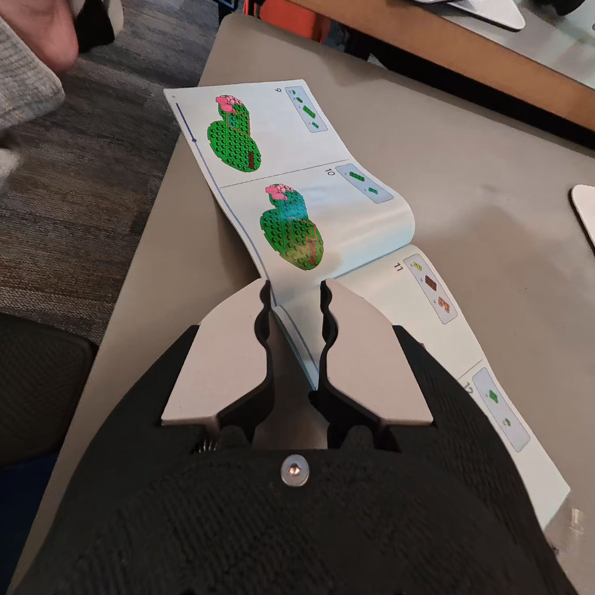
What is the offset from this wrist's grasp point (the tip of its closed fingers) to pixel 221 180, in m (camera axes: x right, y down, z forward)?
(-0.054, -0.075, 0.033)

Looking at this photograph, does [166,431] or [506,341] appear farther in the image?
[506,341]

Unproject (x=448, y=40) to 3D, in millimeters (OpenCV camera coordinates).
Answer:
(152, -258, 251)

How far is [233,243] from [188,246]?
0.028m

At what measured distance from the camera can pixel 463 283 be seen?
20.4 centimetres

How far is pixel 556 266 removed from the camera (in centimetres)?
24.0

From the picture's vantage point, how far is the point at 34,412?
135 millimetres

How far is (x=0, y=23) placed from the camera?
10.4 centimetres

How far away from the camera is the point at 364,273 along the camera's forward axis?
6.95 inches

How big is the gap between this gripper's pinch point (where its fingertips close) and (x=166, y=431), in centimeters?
9.8

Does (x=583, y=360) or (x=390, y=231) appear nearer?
(x=390, y=231)

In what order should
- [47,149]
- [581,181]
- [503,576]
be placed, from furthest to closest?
[47,149]
[581,181]
[503,576]

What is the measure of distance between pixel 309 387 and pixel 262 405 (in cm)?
8.1

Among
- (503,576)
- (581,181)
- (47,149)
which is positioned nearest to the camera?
(503,576)

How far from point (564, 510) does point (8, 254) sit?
1.224 meters

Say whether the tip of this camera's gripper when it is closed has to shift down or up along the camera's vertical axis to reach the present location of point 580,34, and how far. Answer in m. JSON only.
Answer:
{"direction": "up", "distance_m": 0.338}

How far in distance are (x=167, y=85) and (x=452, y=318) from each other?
1507mm

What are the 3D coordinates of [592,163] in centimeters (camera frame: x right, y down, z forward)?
(38.3, -17.4, 32.4)

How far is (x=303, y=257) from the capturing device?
6.21 inches

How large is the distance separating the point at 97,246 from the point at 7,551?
0.844m

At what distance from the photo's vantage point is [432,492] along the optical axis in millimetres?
47

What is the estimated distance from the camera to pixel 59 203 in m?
0.834

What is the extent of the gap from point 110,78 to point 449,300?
1.552m

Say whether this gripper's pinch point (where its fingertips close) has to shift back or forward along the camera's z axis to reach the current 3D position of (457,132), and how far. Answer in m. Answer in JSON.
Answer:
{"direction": "forward", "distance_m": 0.127}

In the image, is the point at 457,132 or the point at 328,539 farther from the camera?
the point at 457,132

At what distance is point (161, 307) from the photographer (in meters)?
0.142

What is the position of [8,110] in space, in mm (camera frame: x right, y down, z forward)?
(-142, -92, 123)
